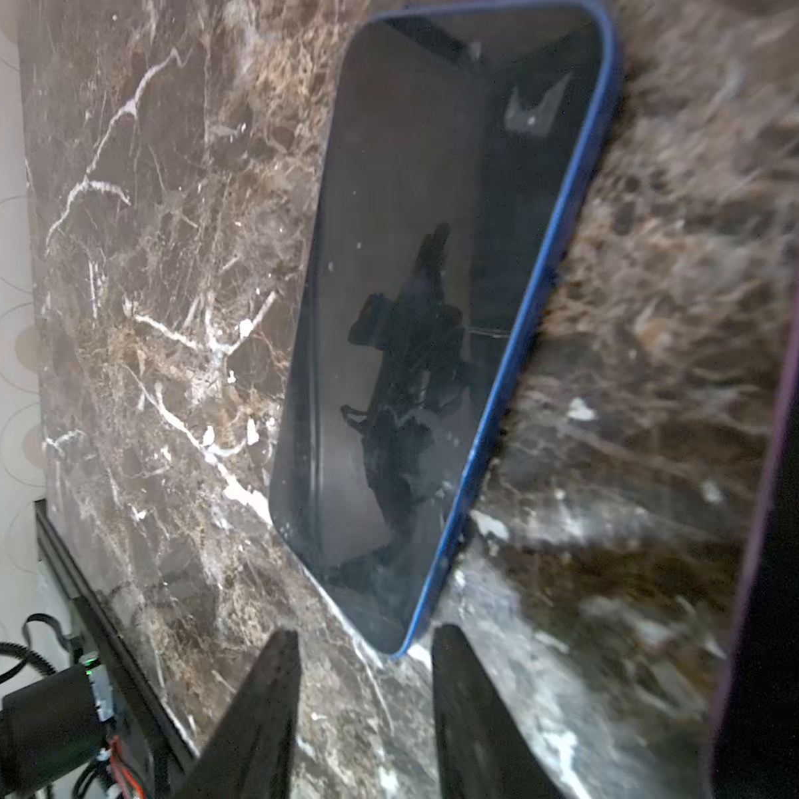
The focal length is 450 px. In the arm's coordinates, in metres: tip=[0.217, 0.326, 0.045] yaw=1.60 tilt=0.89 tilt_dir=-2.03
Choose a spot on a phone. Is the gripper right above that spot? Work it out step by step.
Phone: at (476, 92)
Where the gripper would land: (450, 597)
Gap right in the image ~ 0.009 m
Gap up in the image ~ 0.109 m
Image right, in the arm's axes = (cos(yaw), sin(yaw)) = (cos(1.60), sin(1.60)) = (-0.029, 1.000)
Image up, in the arm's axes = (-sin(yaw), cos(yaw)) = (-1.000, -0.029)
Move = gap right * image right + gap up * image up = 0.009 * (-0.029, 1.000) + 0.109 * (-1.000, -0.029) = (-0.109, 0.006) m
Goal = tip + move = (0.217, 0.326) + (-0.109, 0.006) = (0.108, 0.332) m
Distance to move = sqrt((-0.109)**2 + 0.006**2) = 0.109 m
Lined up (within 0.02 m)? 0.109 >= 0.02, so no
